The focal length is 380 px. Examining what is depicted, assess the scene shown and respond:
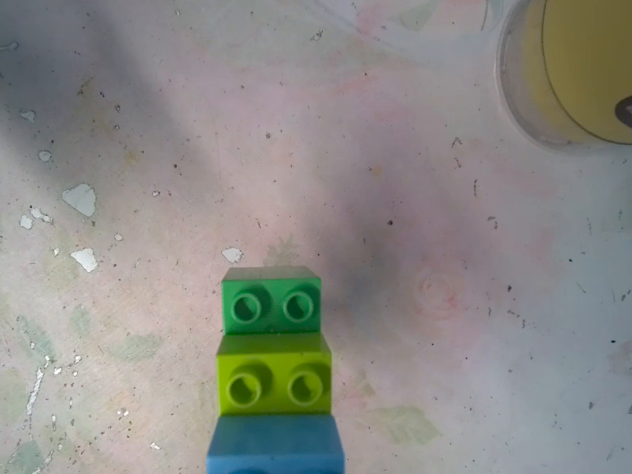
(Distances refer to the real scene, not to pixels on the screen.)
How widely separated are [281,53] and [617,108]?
17.8cm

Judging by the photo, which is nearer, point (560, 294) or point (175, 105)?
point (175, 105)

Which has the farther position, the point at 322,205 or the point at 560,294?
the point at 560,294

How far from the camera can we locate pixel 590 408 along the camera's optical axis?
303 millimetres

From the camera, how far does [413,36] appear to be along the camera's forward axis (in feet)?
0.882

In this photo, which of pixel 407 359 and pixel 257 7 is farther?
pixel 407 359

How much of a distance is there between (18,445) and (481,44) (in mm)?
399

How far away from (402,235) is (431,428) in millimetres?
134

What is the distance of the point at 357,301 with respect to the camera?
268 mm

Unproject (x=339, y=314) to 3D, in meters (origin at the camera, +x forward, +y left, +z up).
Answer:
(0.266, -0.015, -0.052)

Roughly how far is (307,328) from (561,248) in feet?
0.822

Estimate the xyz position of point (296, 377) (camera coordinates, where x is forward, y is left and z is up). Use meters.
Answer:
(0.096, 0.005, -0.034)

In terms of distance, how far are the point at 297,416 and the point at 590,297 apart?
0.285 m

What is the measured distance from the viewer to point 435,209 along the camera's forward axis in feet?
0.904

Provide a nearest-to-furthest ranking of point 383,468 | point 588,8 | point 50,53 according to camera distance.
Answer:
point 588,8 → point 50,53 → point 383,468

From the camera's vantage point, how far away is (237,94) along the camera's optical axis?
249 millimetres

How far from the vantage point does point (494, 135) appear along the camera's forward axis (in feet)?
0.921

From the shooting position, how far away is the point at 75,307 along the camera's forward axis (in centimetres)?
23.3

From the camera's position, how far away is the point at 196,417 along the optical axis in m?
0.249

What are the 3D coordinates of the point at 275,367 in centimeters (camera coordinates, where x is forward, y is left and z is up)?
(9.5, 1.1, -3.2)

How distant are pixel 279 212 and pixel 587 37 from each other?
0.558 feet

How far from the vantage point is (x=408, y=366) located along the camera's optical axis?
0.276 meters

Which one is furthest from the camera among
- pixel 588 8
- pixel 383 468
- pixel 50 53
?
pixel 383 468
